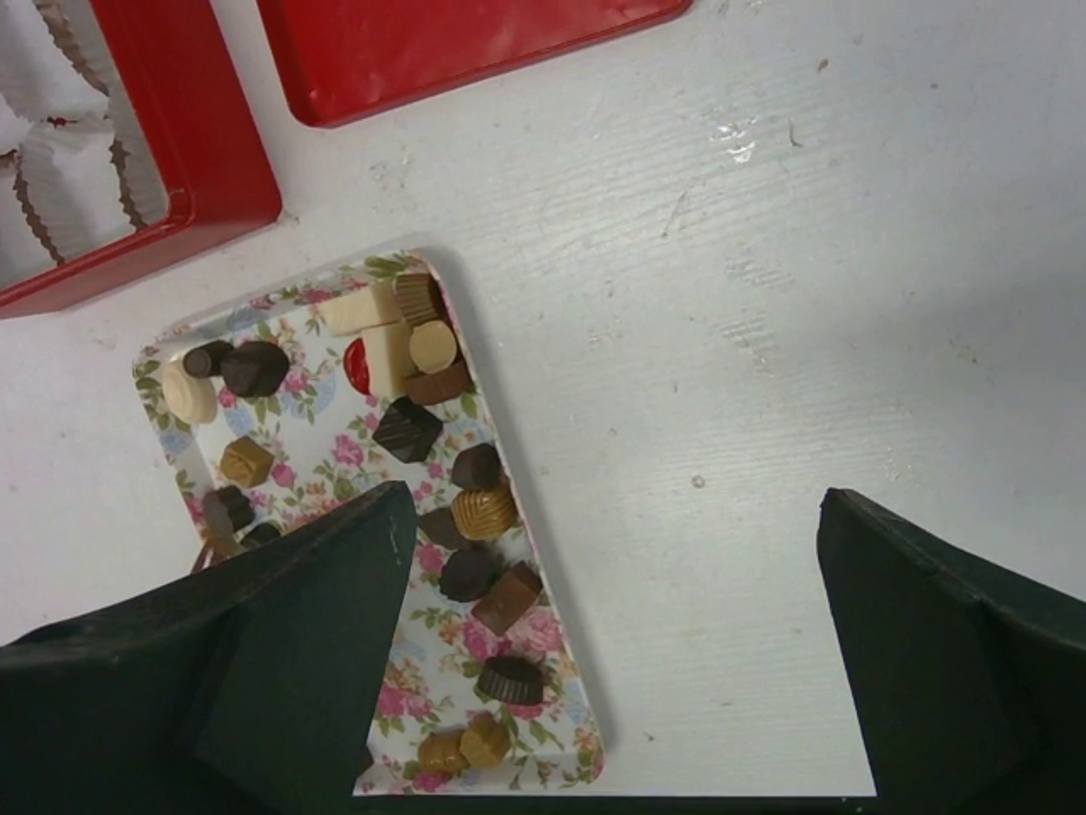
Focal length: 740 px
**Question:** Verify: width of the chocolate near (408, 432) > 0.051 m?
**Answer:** nope

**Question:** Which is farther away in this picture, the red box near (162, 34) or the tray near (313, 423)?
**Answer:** the tray

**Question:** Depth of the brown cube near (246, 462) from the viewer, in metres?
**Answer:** about 0.404 m

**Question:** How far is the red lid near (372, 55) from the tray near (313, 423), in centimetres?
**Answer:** about 19.0 cm

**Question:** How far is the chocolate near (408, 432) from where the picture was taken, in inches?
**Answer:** about 14.4 in

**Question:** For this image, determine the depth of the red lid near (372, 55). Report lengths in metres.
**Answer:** about 0.336 m

